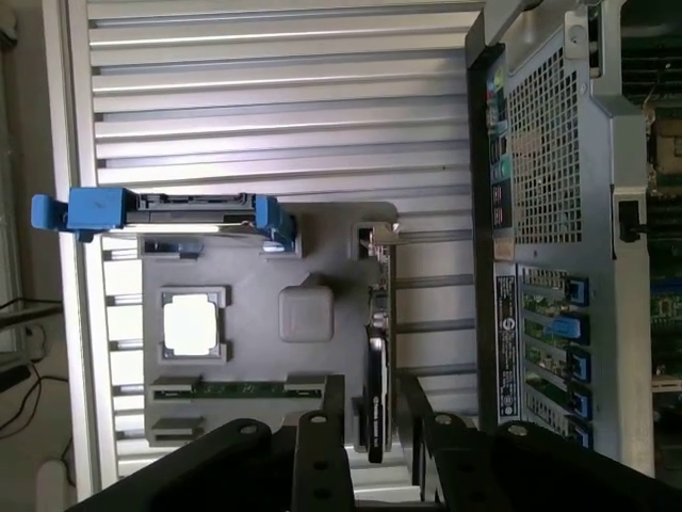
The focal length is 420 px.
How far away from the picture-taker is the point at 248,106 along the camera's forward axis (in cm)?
36.4

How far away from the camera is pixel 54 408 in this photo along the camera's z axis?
1228 mm

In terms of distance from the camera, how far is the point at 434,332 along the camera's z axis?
36.8 cm

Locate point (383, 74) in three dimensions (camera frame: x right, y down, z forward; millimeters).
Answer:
(37, -162, 363)

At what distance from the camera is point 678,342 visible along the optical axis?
35.0 cm

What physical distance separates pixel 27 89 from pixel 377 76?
1.329 m

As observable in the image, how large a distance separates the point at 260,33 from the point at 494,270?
0.940ft

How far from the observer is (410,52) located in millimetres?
362

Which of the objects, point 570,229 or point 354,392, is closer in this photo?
point 570,229

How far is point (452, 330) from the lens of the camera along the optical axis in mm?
368

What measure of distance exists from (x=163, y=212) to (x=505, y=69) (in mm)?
261

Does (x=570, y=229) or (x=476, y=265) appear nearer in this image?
(x=570, y=229)

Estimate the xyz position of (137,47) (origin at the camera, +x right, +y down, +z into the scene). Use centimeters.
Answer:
(-17.7, -18.7, 36.4)

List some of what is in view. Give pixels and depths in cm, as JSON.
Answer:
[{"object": "gpu", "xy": [376, 388], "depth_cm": 28.8}]

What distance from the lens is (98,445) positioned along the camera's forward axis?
37.1 centimetres

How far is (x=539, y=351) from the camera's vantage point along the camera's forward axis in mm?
317

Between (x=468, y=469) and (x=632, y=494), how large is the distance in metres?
0.029

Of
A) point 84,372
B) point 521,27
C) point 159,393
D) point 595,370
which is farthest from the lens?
point 84,372
